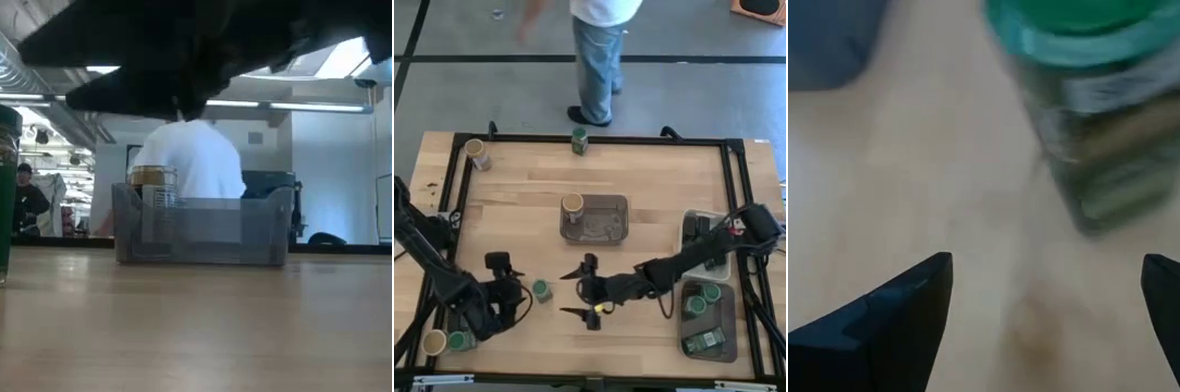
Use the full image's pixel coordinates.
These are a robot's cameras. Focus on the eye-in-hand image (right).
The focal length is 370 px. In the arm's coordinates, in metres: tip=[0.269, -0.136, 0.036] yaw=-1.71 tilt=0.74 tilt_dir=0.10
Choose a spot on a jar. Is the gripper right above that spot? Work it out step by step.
Jar: pixel (1113, 103)
Where the gripper would land: (1052, 291)
Offset right in the image ≈ 0.023 m
Offset up in the image ≈ 0.028 m
Image right, in the arm's axes = (cos(yaw), sin(yaw)) = (cos(-1.71), sin(-1.71)) = (-0.139, -0.990)
Image up, in the arm's axes = (-sin(yaw), cos(yaw)) = (0.990, -0.139)
Move = offset right · image right + offset up · image up = 0.023 · (-0.139, -0.990) + 0.028 · (0.990, -0.139) = (0.025, -0.027) m
Target = tip + move = (0.269, -0.136) + (0.025, -0.027) = (0.294, -0.163) m
Length of the move = √(0.025² + (-0.027)²) = 0.037 m
Lined up (within 0.02 m)? 0.037 ≥ 0.02, so no
